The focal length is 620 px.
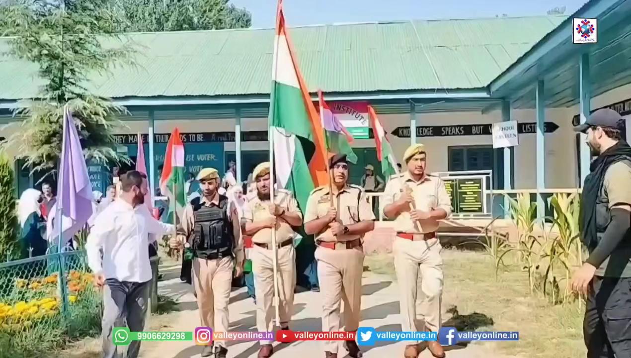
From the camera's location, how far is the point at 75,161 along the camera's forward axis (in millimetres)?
5688

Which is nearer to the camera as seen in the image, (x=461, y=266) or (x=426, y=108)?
(x=461, y=266)

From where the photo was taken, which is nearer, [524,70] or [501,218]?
[524,70]

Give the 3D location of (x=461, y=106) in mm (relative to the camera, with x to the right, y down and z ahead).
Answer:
(3310, -1641, 13984)

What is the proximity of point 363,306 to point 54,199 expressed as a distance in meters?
4.80

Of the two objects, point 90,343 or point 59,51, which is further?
point 59,51

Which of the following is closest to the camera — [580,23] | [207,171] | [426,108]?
[207,171]

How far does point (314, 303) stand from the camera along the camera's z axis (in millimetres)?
7570

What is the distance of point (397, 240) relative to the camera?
5227 millimetres

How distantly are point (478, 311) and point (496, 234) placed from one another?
362 centimetres

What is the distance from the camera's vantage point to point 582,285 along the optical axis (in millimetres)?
3594

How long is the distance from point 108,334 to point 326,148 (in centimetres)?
223

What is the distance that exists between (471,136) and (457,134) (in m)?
0.36

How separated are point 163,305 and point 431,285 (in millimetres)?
3712

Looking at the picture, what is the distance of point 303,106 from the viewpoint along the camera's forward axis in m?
4.96

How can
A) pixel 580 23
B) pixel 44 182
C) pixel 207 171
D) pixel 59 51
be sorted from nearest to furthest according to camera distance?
pixel 207 171 → pixel 580 23 → pixel 59 51 → pixel 44 182

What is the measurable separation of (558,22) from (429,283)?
12.5 meters

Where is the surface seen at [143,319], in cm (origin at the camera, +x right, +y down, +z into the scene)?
(-137, 112, 491)

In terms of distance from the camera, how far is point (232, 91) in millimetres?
12375

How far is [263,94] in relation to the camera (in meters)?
12.1

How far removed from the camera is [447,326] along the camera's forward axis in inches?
244

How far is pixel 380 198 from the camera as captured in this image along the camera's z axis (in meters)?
11.6

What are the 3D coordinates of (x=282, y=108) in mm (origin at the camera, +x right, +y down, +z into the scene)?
(-263, -572, 4973)
